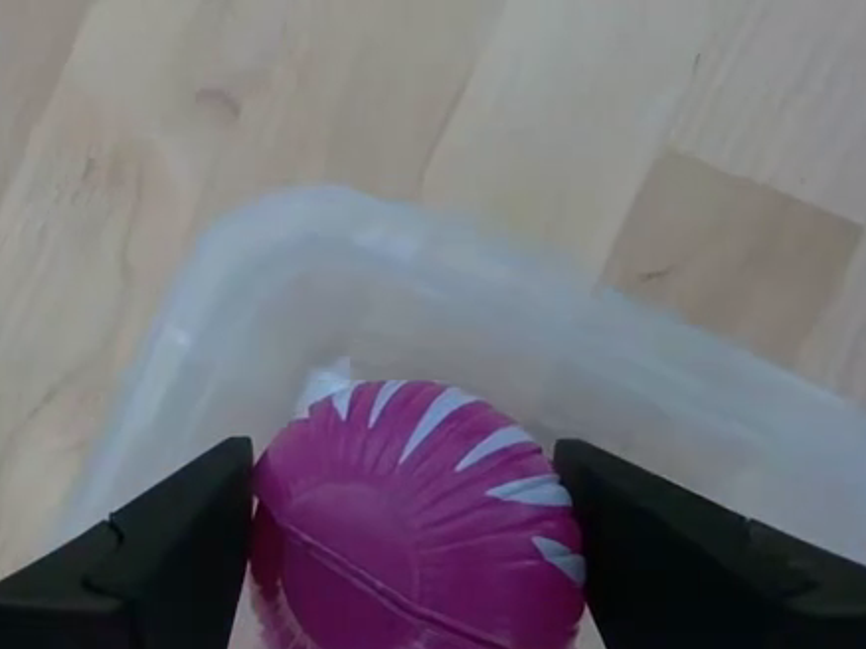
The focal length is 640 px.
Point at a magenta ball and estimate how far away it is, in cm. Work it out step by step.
Location: (418, 545)
Endpoints: (254, 546), (580, 546)
Size in the image = 580 − 254 = 326 px
Real size ≈ 4.6 cm
Depth = focal length × real size ÷ size in the image = 640 × 4.6 ÷ 326 = 9.0 cm
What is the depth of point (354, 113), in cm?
15.0
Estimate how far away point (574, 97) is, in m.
0.145
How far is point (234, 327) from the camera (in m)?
0.152
